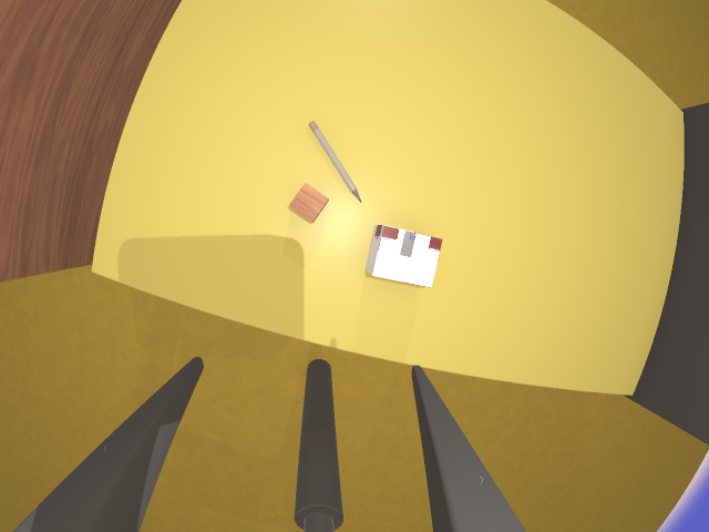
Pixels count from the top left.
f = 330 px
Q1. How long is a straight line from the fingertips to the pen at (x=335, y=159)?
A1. 35.7 cm

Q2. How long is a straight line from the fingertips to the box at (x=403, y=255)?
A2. 28.6 cm

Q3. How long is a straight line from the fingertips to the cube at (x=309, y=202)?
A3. 31.1 cm

